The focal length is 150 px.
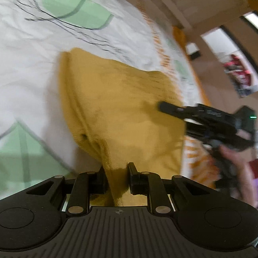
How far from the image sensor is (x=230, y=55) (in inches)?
49.22

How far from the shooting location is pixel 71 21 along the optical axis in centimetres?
22.7

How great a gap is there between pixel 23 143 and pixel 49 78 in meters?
0.085

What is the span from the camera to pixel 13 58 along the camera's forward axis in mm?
120

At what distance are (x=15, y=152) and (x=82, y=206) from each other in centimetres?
8.7

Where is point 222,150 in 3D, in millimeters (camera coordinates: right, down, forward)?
(140, 31, 188)

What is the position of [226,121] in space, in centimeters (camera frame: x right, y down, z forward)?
(11.8, -0.9, 15.0)

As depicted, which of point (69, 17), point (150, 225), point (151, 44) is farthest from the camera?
point (151, 44)

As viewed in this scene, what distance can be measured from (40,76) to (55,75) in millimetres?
20

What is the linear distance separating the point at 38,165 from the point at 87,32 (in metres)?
0.269

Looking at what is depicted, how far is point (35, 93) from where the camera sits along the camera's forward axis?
132mm

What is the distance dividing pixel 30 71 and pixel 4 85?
0.038 m

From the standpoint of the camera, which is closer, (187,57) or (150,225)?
(150,225)

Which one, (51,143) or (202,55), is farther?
(202,55)

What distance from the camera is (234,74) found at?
43.10 inches

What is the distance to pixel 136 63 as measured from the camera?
333 mm

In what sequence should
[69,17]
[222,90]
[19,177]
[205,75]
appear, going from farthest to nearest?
[205,75], [222,90], [69,17], [19,177]

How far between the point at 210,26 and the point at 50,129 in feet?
4.657

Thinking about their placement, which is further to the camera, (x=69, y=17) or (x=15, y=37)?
(x=69, y=17)

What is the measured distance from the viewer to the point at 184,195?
71 millimetres

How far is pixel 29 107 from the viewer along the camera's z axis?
0.404 feet

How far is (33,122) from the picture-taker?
0.399 feet

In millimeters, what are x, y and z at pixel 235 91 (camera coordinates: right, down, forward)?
(688, -243, 743)
